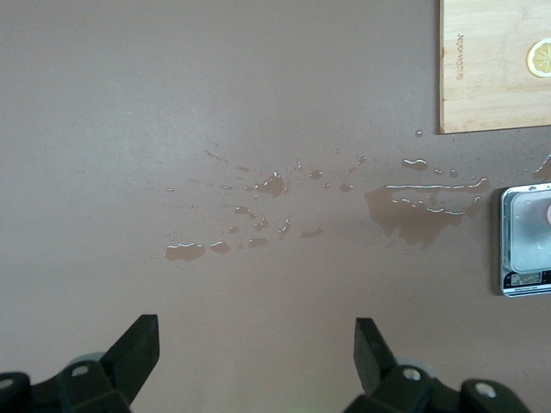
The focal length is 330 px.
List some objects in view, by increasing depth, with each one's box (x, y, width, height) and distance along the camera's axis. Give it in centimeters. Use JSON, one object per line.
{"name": "wooden cutting board", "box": [440, 0, 111, 133], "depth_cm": 54.6}
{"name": "digital kitchen scale", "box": [500, 183, 51, 114], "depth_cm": 57.6}

